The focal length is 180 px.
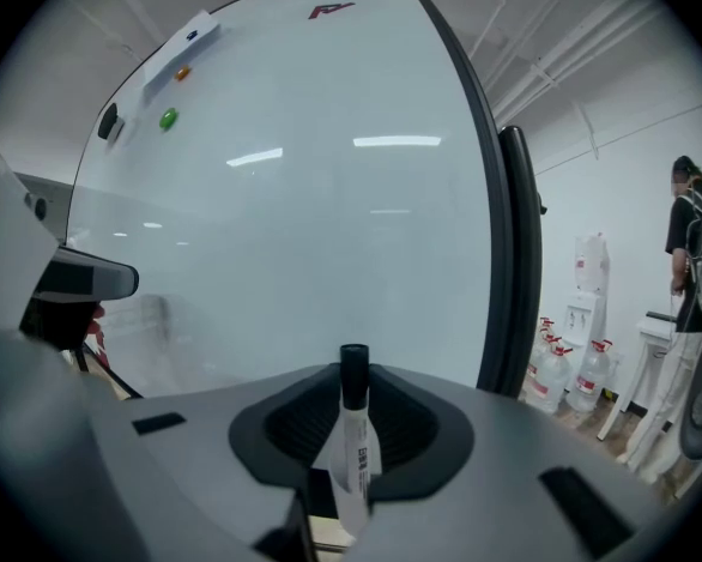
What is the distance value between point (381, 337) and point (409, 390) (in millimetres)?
51

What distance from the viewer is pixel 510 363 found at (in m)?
0.109

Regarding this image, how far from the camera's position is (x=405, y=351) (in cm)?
12.1

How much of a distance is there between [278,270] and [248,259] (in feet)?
0.087

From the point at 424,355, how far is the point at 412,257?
0.071 m

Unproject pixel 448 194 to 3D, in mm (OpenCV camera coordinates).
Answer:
(68, -60, 109)

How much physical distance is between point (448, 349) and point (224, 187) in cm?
21.7

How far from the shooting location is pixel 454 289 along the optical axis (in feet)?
0.376

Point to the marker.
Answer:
[357, 449]

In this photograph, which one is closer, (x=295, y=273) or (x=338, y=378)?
(x=338, y=378)

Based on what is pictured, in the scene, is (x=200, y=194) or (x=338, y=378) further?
(x=200, y=194)

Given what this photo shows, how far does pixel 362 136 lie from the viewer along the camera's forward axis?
0.360 feet

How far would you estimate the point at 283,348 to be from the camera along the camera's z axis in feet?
0.420

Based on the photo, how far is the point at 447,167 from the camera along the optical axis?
0.107 metres

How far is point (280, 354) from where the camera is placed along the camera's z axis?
12.9 centimetres

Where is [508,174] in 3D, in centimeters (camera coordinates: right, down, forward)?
(11.8, -7.9, 9.6)

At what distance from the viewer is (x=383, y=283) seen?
0.118 meters
